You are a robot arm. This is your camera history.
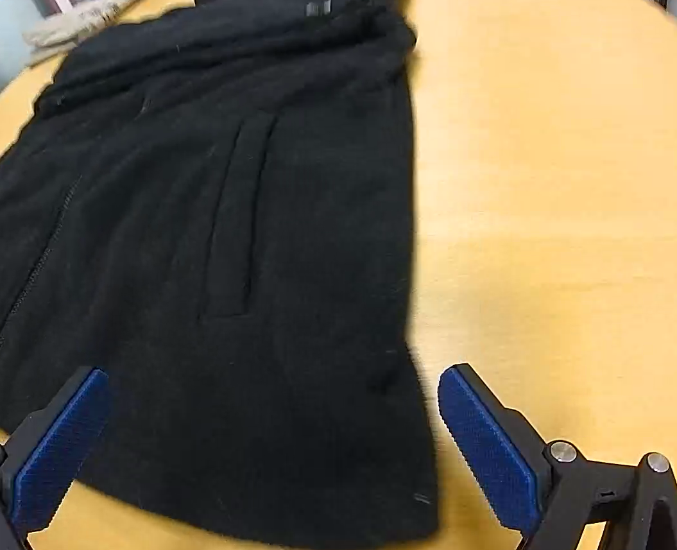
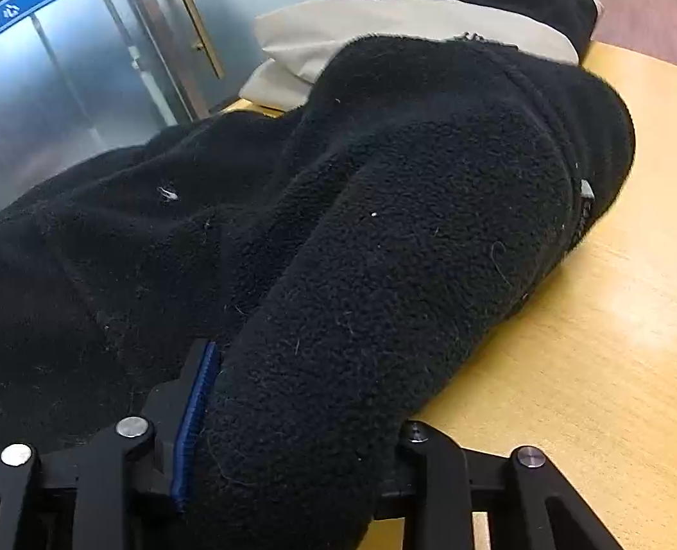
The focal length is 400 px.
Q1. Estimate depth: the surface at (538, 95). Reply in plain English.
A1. The surface at (538, 95) has a depth from the camera of 4.1 in.

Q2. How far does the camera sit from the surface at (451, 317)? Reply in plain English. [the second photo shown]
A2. From the lens, the surface at (451, 317) is about 3.5 in away.

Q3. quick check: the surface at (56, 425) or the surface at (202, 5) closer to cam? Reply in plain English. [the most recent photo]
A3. When the surface at (56, 425) and the surface at (202, 5) are compared by distance to the camera, the closer is the surface at (56, 425).

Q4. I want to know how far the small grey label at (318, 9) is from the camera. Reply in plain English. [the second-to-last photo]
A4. Relative to the camera, the small grey label at (318, 9) sits at a depth of 13.7 in.

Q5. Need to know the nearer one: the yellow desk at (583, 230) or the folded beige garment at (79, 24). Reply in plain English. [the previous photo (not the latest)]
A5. Between the yellow desk at (583, 230) and the folded beige garment at (79, 24), the one closer to the camera is the yellow desk.

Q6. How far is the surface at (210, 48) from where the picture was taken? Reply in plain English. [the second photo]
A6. Relative to the camera, the surface at (210, 48) sits at a depth of 49.0 in.

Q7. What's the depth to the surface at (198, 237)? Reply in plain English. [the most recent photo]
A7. The camera is separated from the surface at (198, 237) by 5.4 in.

